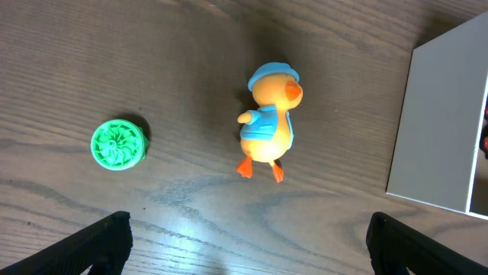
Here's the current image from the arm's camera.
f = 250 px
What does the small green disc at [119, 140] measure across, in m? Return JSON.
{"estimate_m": 0.053}
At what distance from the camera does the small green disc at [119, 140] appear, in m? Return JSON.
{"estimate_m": 0.250}
